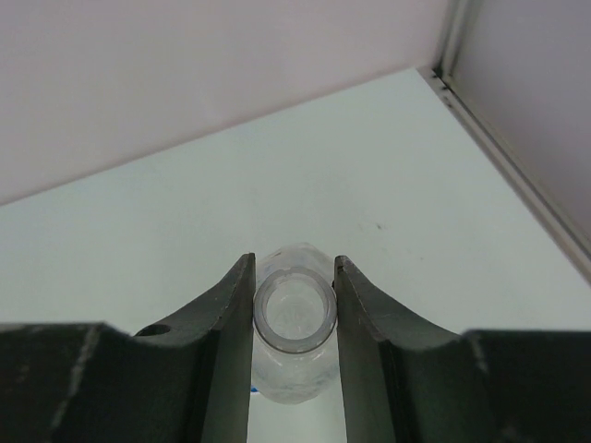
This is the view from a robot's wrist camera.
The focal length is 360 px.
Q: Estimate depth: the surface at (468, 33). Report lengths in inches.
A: 21.2
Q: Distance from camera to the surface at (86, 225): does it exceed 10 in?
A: Yes
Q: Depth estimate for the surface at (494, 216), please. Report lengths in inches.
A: 17.0
